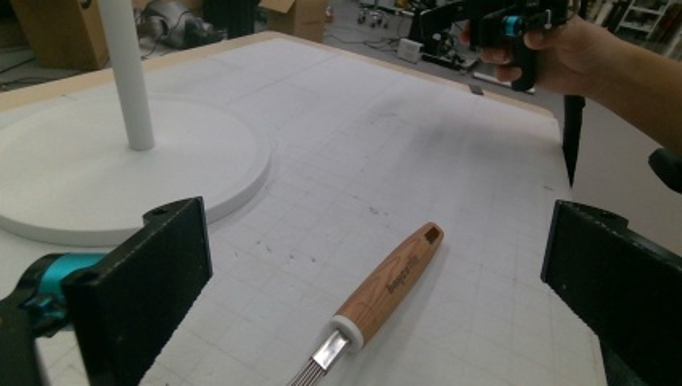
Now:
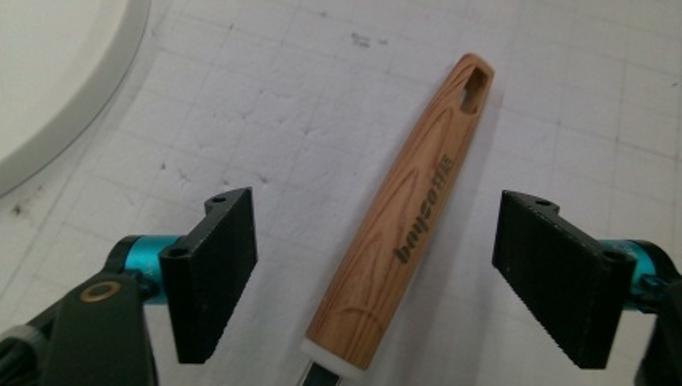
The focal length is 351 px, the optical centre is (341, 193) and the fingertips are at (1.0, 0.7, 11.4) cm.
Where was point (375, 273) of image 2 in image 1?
[375, 291]
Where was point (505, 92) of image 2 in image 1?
[451, 246]
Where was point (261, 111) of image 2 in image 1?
[317, 230]
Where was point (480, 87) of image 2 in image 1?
[435, 237]
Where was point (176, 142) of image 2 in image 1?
[268, 233]
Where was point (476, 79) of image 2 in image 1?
[434, 233]
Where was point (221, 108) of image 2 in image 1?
[295, 224]
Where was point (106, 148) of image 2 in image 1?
[229, 228]
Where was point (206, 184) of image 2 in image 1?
[280, 255]
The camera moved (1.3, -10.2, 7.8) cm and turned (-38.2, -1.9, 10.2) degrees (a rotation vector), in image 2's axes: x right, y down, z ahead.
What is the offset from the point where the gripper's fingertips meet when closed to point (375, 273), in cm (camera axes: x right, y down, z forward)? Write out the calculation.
Same point in image 1: (375, 291)
Lens distortion: small
Corrected for the turn = (375, 291) rotated by (38.2, 1.9, -10.2) degrees = (385, 39)
Disparity in y = 39 - 273 = -234 px
Pixels from centre = 39 - 193 = -154 px
Depth = (focal length * move down - pixels from centre * move ahead) / disparity = (351 * (-10.2) - (-154) * 7.8) / (-234) = (-3580.2 - (-1201.2)) / (-234) = -2379 / (-234) = 10.2 cm
Right of the camera = (x - centre x) * depth / focal length = (375 - 341) * 10.2 / 351 = 1.0 cm
Down from the camera = (y - centre y) * depth / focal length = (273 - 193) * 10.2 / 351 = 2.3 cm
From the fingertips = (right, down, depth) - fingertips = (1.0, 2.3, 10.2) - (1.0, 0.7, 11.4) = (0.0, 1.6, -1.2) cm
Between the fingers? maybe
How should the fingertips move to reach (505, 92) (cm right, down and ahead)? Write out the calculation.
Same point in image 1: (451, 246)
Lens distortion: small
Corrected for the turn = (451, 246) rotated by (38.2, 1.9, -10.2) degrees = (468, -34)
Disparity in y = -34 - 92 = -126 px
Pixels from centre = -34 - 193 = -227 px
Depth = (focal length * move down - pixels from centre * move ahead) / disparity = (351 * (-10.2) - (-227) * 7.8) / (-126) = (-3580.2 - (-1770.6)) / (-126) = -1809.6 / (-126) = 14.4 cm
Right of the camera = (x - centre x) * depth / focal length = (505 - 341) * 14.4 / 351 = 6.7 cm
Down from the camera = (y - centre y) * depth / focal length = (92 - 193) * 14.4 / 351 = -4.1 cm
From the fingertips = (right, down, depth) - fingertips = (6.7, -4.1, 14.4) - (1.0, 0.7, 11.4) = (5.7, -4.8, 3.0) cm
Between the fingers? no
